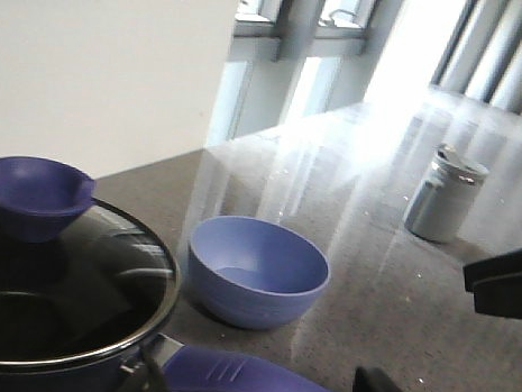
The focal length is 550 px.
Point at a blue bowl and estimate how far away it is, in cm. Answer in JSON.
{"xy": [257, 274], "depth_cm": 62.2}
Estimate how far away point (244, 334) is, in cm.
54.5
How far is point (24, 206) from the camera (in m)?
0.288
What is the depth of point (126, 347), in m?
0.271
